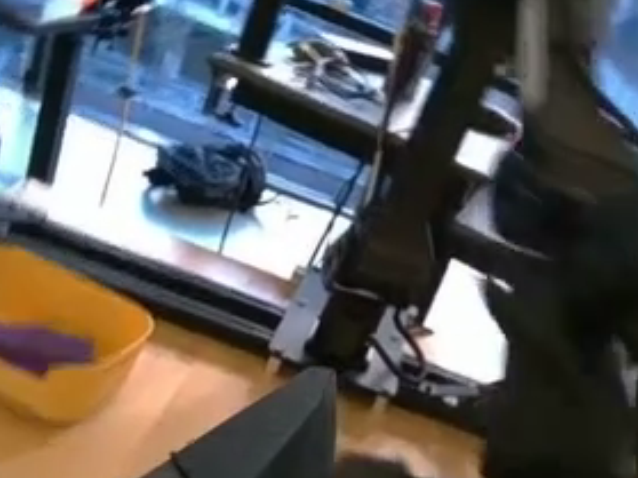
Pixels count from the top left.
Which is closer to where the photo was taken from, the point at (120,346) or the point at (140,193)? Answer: The point at (120,346).
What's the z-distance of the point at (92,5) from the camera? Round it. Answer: Approximately 222 cm.
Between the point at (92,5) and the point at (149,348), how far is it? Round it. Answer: Approximately 179 cm.
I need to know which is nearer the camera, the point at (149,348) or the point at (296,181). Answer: The point at (149,348).
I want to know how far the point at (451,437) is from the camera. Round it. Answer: Approximately 69 cm.
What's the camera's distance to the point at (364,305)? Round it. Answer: Approximately 68 cm.
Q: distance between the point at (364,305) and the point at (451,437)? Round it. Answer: Approximately 15 cm.
